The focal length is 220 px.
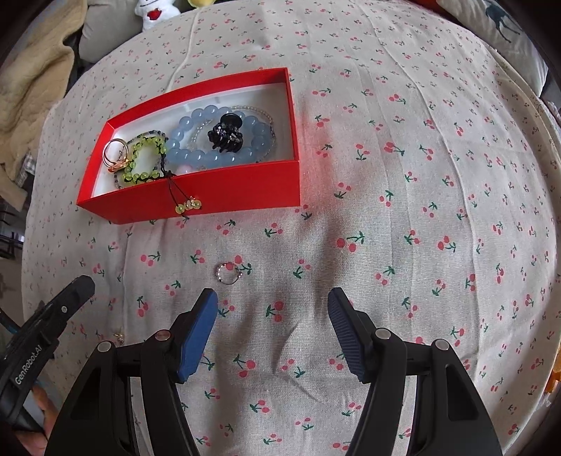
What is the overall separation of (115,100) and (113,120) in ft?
0.578

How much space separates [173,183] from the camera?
0.111 metres

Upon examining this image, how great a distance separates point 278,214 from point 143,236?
0.118 meters

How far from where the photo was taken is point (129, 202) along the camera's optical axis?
13.1 centimetres

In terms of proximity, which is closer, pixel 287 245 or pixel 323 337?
pixel 323 337

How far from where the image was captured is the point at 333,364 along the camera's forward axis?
0.113 metres

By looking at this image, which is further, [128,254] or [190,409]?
[128,254]

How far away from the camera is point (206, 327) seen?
0.308 ft

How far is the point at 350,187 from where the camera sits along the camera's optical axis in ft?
0.471

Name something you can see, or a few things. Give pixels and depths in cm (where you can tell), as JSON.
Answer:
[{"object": "blue bead bracelet", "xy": [210, 154]}, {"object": "green bead bracelet", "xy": [145, 159]}, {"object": "small beaded ring", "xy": [228, 274]}, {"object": "red box", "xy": [224, 188], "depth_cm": 12.4}, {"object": "beige blanket", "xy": [31, 91]}]

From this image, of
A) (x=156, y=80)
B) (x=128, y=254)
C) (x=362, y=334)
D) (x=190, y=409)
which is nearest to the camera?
(x=362, y=334)

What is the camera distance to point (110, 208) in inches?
5.39

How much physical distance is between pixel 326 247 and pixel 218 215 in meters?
0.082

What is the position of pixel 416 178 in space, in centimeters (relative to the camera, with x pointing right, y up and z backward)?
(11.1, 4.5, -13.7)

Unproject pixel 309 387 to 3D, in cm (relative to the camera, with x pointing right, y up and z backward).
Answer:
(2.2, -9.3, -10.8)

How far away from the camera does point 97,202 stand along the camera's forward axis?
12.3 centimetres

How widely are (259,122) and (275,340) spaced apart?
0.470 feet

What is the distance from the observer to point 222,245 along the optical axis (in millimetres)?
151
